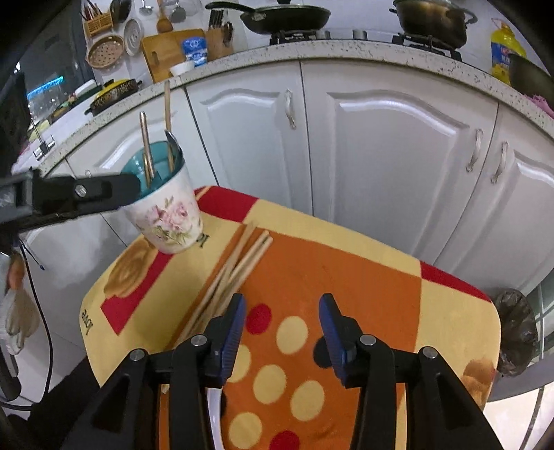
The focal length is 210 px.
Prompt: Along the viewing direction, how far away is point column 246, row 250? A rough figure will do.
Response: 28 centimetres

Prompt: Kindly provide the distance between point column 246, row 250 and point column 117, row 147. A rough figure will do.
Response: 56 centimetres

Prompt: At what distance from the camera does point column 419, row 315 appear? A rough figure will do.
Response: 19 centimetres

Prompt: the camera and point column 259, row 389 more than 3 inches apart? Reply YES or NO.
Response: YES

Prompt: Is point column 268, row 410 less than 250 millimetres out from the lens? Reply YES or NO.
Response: YES

